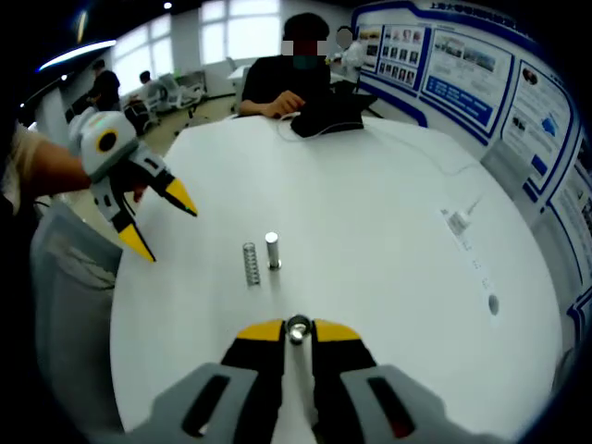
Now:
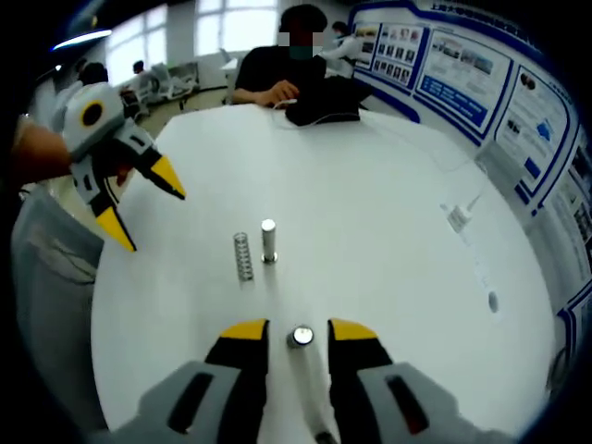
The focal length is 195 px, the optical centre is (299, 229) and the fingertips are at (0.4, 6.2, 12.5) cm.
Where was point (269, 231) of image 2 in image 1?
[272, 243]
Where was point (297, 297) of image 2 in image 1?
[299, 300]
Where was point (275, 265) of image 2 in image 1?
[279, 272]
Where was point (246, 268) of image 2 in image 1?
[254, 274]
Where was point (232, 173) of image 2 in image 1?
[240, 186]
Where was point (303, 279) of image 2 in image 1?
[305, 284]
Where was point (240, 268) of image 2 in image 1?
[249, 274]
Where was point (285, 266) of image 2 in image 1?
[289, 272]
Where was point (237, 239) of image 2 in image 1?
[246, 248]
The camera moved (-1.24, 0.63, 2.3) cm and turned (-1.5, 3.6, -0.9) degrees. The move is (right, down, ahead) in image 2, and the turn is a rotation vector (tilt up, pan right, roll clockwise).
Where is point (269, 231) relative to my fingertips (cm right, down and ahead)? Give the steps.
In image 1: (272, 243)
Lens distortion: small
Without the rotation = (272, 243) rotated by (1.5, -3.6, 0.9) degrees = (259, 237)
Parallax in x = 259 - 269 = -10 px
Pixels from centre = 259 - 299 = -40 px
Depth = (focal length * move right - pixels from centre * move ahead) / parallax = (195 * (-1.24) - (-40) * 2.3) / (-10) = (-241.8 - (-92)) / (-10) = -149.8 / (-10) = 15.0 cm
Right of the camera = (x - centre x) * depth / focal length = (269 - 299) * 15.0 / 195 = -2.3 cm
Down from the camera = (y - centre y) * depth / focal length = (231 - 229) * 15.0 / 195 = 0.2 cm
Offset = (right, down, depth) - fingertips = (-2.3, 0.2, 15.0) - (0.4, 6.2, 12.5) = (-2.7, -6.0, 2.5) cm
Between the fingers? no
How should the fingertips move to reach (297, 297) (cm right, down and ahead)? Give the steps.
In image 1: (299, 300)
Lens distortion: small
Without the rotation = (299, 300) rotated by (1.5, -3.6, 0.9) degrees = (286, 294)
Parallax in x = 286 - 297 = -11 px
Pixels from centre = 286 - 299 = -13 px
Depth = (focal length * move right - pixels from centre * move ahead) / parallax = (195 * (-1.24) - (-13) * 2.3) / (-11) = (-241.8 - (-29.9)) / (-11) = -211.9 / (-11) = 19.3 cm
Right of the camera: about -0.2 cm
Down from the camera: about 7.0 cm
Offset = (right, down, depth) - fingertips = (-0.2, 7.0, 19.3) - (0.4, 6.2, 12.5) = (-0.6, 0.8, 6.8) cm
Between the fingers? no
